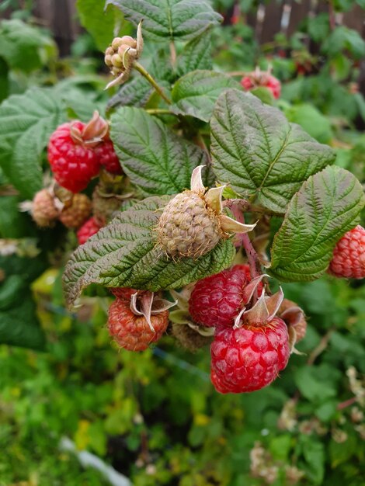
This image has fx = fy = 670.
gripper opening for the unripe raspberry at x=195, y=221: 1.4 cm
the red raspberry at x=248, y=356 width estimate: 2.1 cm
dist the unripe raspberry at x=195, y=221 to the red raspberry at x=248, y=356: 3.5 cm
